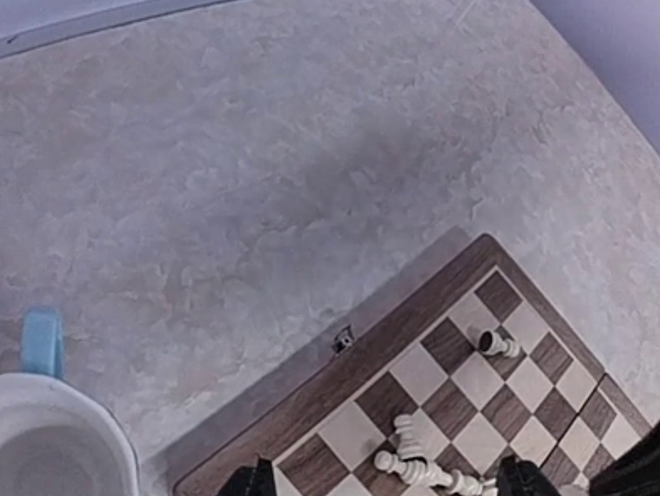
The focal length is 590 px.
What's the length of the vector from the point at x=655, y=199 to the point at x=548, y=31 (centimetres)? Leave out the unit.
24.5
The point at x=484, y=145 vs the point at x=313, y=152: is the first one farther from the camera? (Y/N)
Y
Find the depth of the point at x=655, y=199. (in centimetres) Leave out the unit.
58.4
